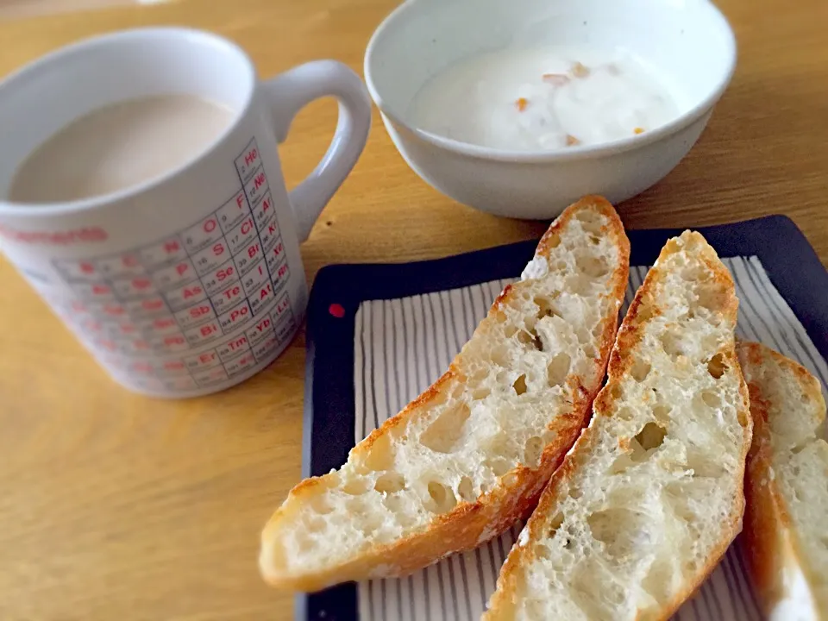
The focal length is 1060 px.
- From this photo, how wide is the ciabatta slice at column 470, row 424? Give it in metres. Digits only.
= 0.047
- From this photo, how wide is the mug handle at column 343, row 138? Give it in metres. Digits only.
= 0.032
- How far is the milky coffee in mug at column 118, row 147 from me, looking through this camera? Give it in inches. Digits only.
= 13.2
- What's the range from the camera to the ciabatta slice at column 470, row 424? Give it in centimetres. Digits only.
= 33.1
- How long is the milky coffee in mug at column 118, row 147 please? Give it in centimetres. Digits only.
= 7.3
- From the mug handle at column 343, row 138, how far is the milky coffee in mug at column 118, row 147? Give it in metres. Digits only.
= 0.076
